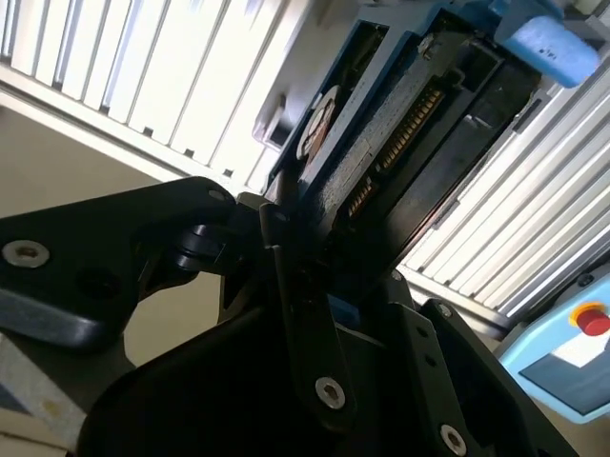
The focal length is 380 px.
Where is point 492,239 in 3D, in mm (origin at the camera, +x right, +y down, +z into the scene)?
(203, 14, 403)

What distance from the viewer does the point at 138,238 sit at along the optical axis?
86 mm

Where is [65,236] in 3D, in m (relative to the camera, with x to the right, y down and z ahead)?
(-0.047, 0.002, 0.074)

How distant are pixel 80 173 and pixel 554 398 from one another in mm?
629

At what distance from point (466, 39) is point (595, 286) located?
0.412 meters

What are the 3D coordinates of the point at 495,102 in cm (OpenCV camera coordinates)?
(4.8, -3.1, 9.4)

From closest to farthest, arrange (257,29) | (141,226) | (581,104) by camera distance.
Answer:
(141,226)
(257,29)
(581,104)

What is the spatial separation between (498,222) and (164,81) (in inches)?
13.87

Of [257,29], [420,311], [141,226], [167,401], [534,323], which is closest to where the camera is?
[167,401]

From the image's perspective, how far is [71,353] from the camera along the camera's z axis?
2.49 inches

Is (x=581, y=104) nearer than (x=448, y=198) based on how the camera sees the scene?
No

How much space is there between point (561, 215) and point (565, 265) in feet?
0.232

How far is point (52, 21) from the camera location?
0.299 meters

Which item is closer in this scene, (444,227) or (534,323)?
(444,227)

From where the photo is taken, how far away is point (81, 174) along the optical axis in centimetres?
36.8

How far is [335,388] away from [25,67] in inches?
15.11

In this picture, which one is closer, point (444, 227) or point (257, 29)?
point (257, 29)

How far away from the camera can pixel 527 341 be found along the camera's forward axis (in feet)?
1.403

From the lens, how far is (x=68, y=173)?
0.367m

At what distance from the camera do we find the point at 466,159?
0.324 ft

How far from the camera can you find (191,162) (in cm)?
35.8

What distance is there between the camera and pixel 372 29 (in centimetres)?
15.7
